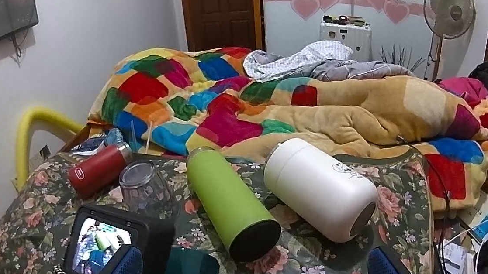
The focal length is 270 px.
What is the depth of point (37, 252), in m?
0.331
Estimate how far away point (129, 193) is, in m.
0.318
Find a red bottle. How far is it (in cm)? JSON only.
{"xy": [99, 170], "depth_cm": 41.5}
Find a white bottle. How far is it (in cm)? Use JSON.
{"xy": [325, 192], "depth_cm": 28.7}
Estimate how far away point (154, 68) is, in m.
0.891
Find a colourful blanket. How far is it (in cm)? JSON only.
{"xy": [181, 101], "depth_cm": 87.4}
